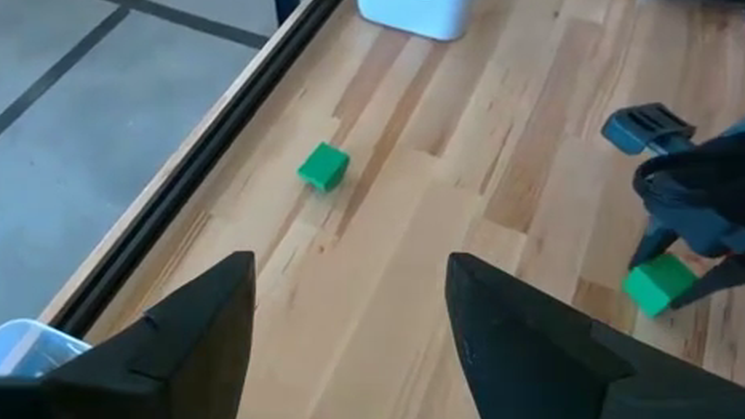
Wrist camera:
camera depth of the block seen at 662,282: 36 centimeters
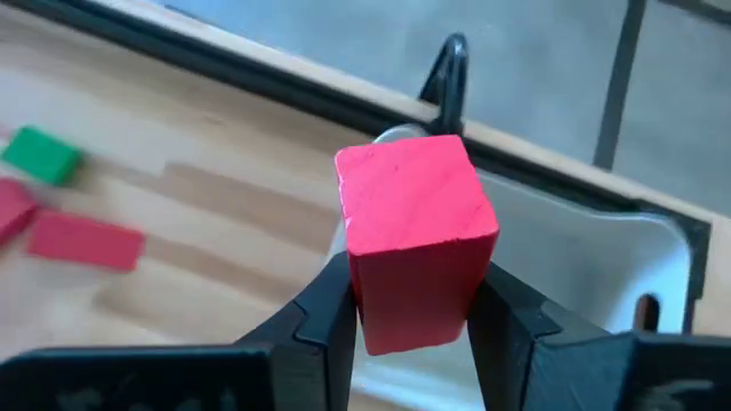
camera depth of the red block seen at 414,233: 7 centimeters
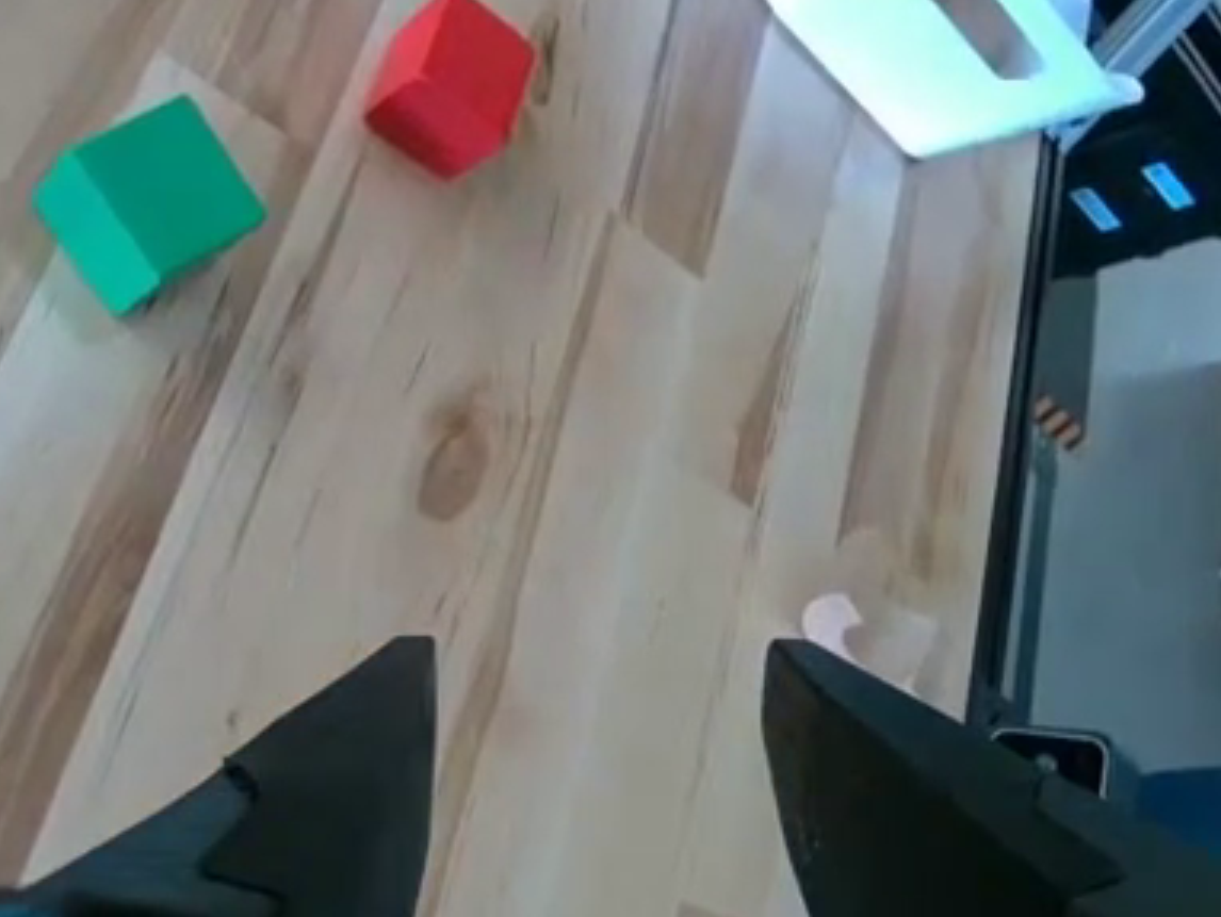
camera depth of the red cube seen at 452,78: 26 centimeters
